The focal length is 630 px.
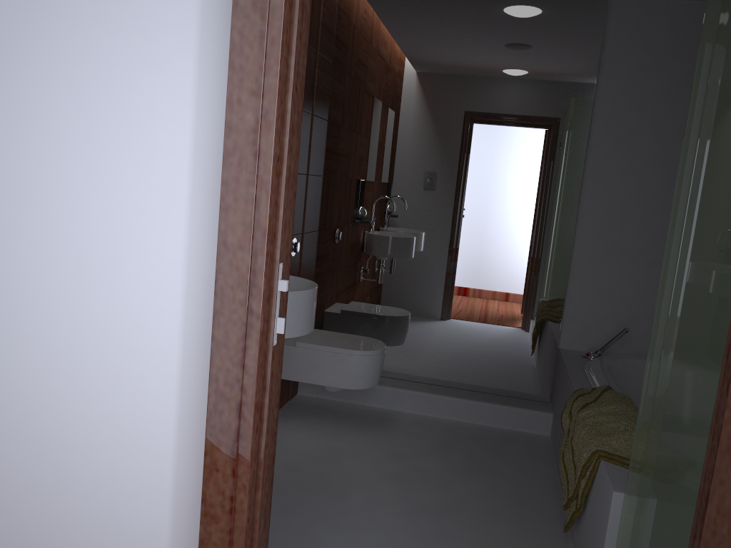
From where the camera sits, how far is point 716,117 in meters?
1.53

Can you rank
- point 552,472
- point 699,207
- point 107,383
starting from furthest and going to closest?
point 552,472, point 699,207, point 107,383

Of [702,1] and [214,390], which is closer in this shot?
[214,390]

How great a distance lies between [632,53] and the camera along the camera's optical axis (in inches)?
129

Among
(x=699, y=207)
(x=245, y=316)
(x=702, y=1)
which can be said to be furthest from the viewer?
(x=702, y=1)

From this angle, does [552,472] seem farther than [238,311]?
Yes

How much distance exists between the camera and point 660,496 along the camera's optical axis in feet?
5.20

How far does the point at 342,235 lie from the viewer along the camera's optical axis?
3708 mm

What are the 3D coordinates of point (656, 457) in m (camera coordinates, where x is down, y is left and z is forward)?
(0.48, -0.76, 1.66)

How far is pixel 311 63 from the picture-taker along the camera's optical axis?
10.6 ft

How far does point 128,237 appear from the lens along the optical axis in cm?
108

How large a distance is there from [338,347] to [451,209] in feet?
3.40

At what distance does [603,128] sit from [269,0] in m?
2.83

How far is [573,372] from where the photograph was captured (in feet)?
10.0

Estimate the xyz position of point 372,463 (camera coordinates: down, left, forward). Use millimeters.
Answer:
(866, -31, 2891)

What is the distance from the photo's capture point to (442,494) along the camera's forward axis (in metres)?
2.66

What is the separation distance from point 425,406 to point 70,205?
275 cm

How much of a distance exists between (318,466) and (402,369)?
1057mm

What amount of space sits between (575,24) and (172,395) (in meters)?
3.04

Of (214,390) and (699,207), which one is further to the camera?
(699,207)

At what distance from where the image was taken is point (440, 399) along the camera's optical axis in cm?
354

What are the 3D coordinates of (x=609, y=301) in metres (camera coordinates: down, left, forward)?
(0.15, -1.34, 3.46)

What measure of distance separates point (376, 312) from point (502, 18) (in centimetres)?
176
